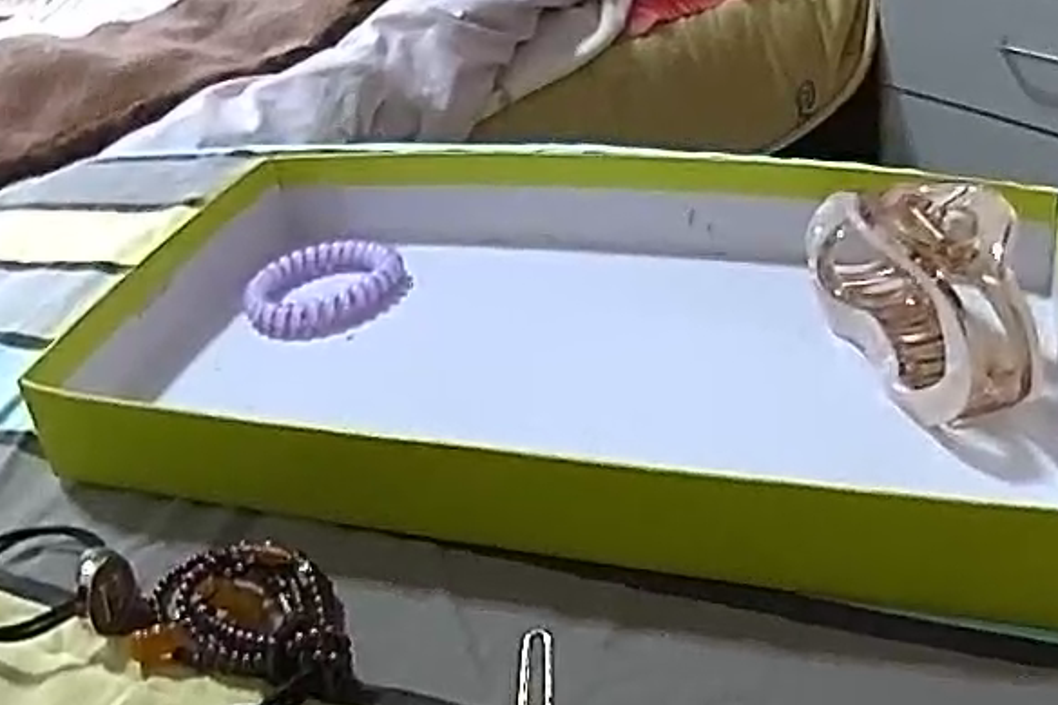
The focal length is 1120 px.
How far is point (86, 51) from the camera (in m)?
0.812
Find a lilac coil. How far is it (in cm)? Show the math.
Location: (327, 285)
Opposite edges: (245, 315), (401, 263)
Apparent size = sqrt((401 - 245)**2 + (315 - 263)**2) = 164 px
Physical size ~ 5.3 cm
Depth = focal length * physical size / apparent size = 1120 * 5.3 / 164 = 36.2 cm
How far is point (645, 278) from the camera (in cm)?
34.3
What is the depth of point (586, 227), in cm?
36.1
